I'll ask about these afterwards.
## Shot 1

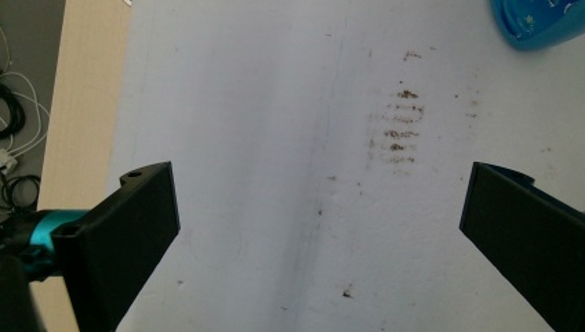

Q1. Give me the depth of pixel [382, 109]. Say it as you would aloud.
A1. twenty-five centimetres

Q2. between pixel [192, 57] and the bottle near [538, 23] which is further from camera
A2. pixel [192, 57]

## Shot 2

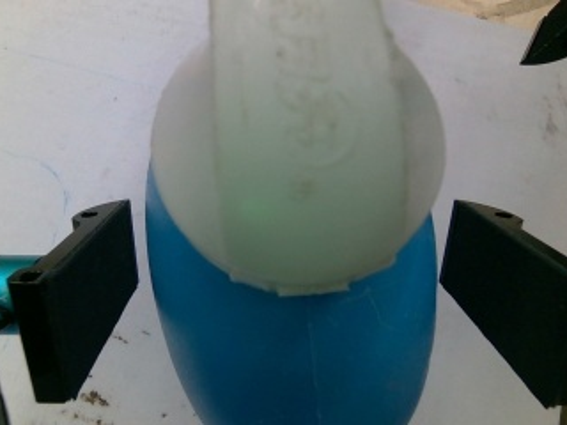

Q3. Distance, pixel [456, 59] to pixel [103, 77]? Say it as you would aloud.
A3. twenty-four centimetres

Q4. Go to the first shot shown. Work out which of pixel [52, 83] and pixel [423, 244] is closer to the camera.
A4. pixel [423, 244]

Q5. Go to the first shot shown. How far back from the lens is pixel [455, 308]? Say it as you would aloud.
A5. twenty-five centimetres

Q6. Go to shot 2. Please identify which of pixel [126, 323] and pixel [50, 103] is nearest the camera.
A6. pixel [126, 323]

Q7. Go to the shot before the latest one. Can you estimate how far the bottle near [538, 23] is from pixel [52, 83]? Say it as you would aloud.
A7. one hundred thirty-five centimetres

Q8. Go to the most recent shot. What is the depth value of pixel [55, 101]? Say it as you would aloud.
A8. twenty-four centimetres

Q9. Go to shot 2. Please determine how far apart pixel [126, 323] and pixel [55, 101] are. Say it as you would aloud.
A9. sixteen centimetres

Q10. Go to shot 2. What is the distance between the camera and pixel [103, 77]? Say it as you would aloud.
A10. twenty-five centimetres

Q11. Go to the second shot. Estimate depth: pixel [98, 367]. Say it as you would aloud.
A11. twenty centimetres

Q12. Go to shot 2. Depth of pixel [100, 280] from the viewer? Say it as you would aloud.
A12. eight centimetres

